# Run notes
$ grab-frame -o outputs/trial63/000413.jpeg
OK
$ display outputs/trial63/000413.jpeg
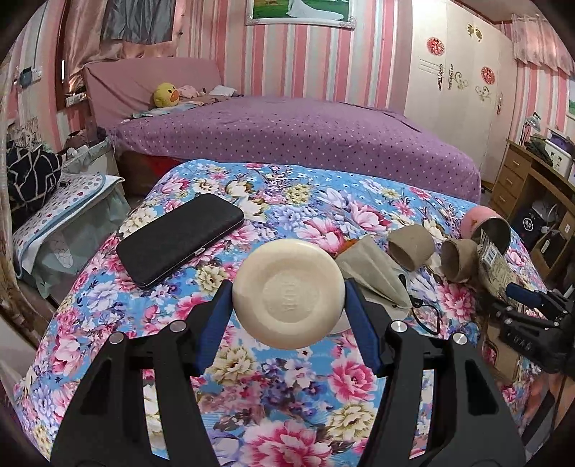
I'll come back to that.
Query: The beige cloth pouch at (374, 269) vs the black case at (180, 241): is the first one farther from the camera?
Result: No
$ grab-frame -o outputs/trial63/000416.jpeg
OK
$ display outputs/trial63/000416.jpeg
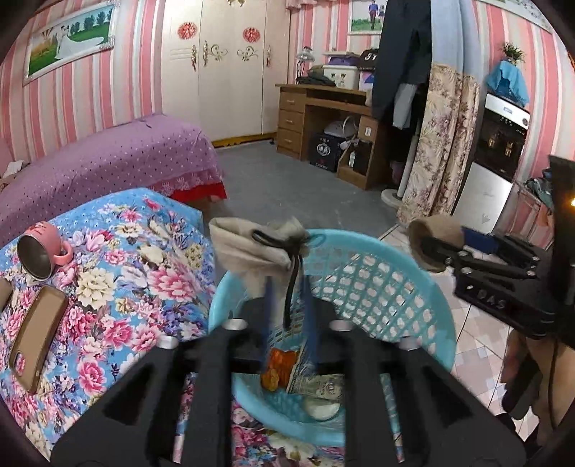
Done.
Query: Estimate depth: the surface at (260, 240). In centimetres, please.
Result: 12.5 centimeters
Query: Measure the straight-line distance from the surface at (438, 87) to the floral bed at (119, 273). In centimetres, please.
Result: 123.5 centimeters
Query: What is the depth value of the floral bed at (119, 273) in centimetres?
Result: 19.8 centimeters
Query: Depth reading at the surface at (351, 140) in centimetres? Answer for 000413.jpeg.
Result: 82.7 centimeters
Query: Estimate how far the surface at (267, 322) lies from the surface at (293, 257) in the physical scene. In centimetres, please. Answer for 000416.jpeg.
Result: 5.0 centimeters
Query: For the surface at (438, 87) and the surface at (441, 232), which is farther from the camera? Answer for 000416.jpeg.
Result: The surface at (438, 87)
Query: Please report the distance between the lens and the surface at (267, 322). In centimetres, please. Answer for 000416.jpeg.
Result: 8.3 centimeters
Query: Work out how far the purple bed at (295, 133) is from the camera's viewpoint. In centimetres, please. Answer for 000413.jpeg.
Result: 84.8 centimeters
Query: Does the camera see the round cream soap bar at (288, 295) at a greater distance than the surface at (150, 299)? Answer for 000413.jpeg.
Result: No
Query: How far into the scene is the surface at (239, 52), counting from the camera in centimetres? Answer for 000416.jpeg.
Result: 185.3 centimeters
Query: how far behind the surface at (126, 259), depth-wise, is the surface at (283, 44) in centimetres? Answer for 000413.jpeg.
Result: 182.7 centimeters
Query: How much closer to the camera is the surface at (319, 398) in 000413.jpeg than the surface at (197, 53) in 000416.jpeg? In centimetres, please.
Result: 146.5 centimeters
